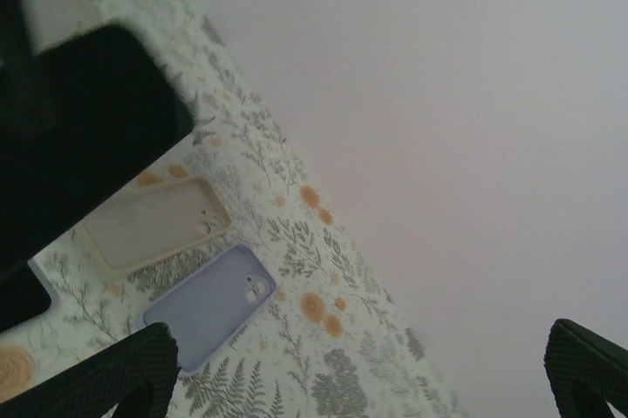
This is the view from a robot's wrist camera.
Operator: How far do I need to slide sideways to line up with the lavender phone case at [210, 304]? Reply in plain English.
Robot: In the left-right direction, the lavender phone case at [210, 304] is displaced from the claw by 0.161 m to the left.
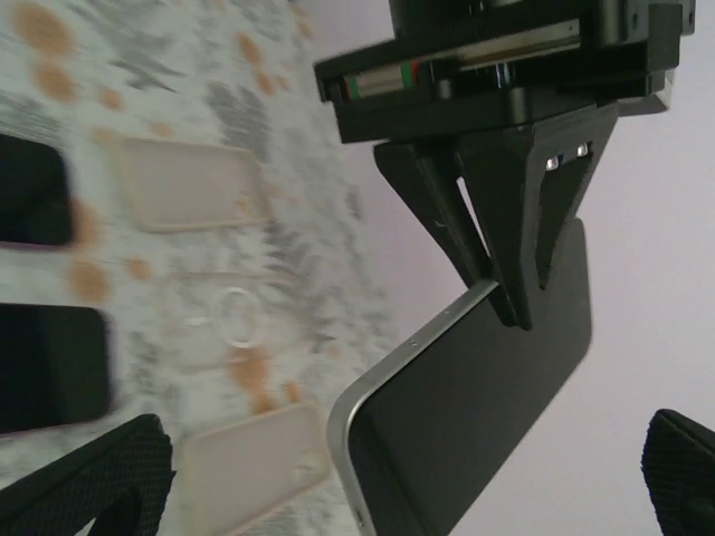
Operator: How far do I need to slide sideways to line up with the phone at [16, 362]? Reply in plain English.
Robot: In the left-right direction, the phone at [16, 362] is displaced from the claw by 0.219 m to the left.
